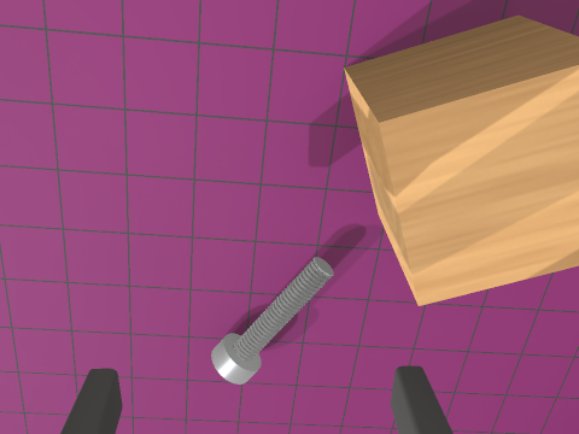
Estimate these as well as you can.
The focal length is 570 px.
(1) Please tell me the depth of the surface at (442, 367) as seen from the camera.
Solution: 15.2 cm
(2) Please tell me the depth of the bolt at (243, 350) as seen from the camera.
Solution: 13.5 cm
(3) Please tell me the depth of the block at (493, 154) as seen from the camera.
Solution: 8.7 cm
(4) Please tell me the depth of the surface at (44, 352) as seen from the camera.
Solution: 14.2 cm
(5) Please tell me the depth of the surface at (171, 58) as seen from the camera.
Solution: 11.0 cm
(6) Please tell me the depth of the surface at (461, 212) as seen from the camera.
Solution: 9.1 cm
